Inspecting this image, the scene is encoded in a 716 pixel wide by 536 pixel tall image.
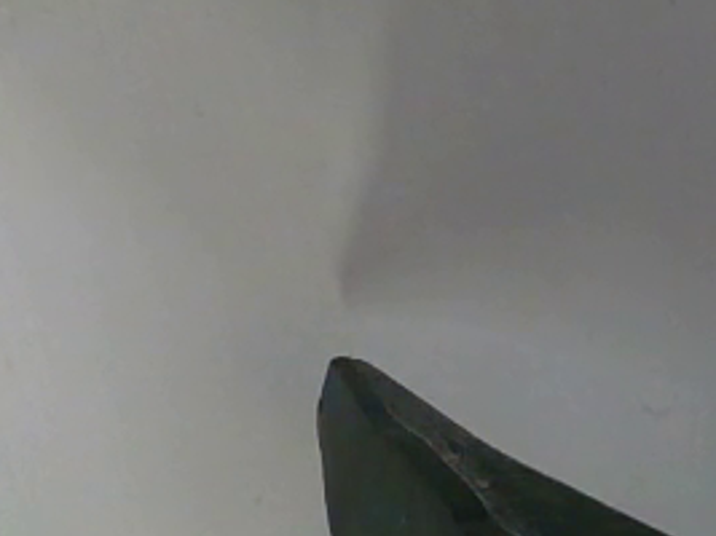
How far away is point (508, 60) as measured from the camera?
0.14 metres

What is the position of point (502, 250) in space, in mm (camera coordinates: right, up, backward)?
(17, 2, -153)

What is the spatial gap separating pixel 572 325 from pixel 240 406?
4.9 centimetres

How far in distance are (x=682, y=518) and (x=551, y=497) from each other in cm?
5.9

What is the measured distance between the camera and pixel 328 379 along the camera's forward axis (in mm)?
151

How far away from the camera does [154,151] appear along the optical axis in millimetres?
164

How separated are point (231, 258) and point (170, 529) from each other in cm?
4.9

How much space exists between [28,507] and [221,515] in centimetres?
3.7

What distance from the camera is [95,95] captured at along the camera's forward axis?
0.539ft

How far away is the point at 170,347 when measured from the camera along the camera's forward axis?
0.17m

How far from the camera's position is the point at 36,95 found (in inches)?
6.59

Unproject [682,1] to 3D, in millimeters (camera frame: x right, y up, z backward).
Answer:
(34, 29, -138)

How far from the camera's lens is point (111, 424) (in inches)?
7.14

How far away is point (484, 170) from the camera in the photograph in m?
0.15

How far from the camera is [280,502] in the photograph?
0.575 feet

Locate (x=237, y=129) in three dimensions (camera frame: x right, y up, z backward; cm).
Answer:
(-1.7, 1.9, -15.9)
